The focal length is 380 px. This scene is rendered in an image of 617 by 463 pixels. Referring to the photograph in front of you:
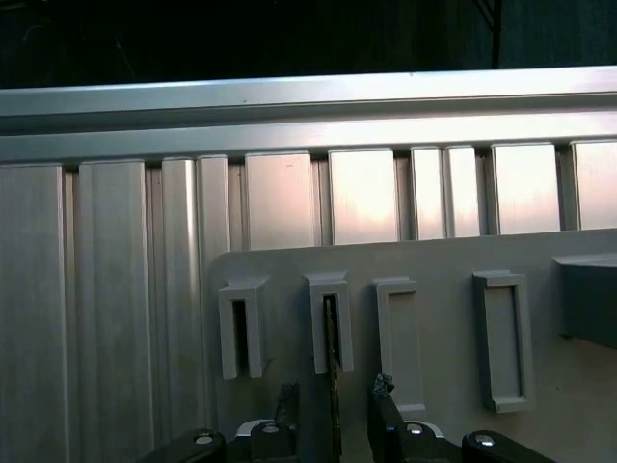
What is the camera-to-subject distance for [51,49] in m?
1.01

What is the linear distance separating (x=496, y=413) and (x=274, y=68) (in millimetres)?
1007

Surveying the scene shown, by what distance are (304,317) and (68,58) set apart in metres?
1.17

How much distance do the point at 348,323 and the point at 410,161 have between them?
8.5 cm

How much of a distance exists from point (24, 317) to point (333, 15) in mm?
1076

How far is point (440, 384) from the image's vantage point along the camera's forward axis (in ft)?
0.57

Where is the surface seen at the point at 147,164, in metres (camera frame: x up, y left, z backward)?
(0.035, 0.077, -0.183)

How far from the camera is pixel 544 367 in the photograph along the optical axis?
0.572 ft

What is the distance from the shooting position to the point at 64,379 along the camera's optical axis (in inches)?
6.93

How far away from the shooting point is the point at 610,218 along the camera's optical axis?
0.601 ft

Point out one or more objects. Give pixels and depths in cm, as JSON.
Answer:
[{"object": "grey holder", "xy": [434, 261], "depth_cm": 17.4}]

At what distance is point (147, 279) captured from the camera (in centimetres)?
17.8

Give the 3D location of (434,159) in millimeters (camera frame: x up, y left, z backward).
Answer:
(37, -61, -183)

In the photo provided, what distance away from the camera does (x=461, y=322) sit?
174mm

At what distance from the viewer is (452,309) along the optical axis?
0.17 meters

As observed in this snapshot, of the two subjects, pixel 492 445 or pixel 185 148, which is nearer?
pixel 492 445

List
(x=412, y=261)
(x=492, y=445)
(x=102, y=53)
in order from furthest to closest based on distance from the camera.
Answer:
(x=102, y=53) > (x=412, y=261) > (x=492, y=445)

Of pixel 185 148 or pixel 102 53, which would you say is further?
pixel 102 53
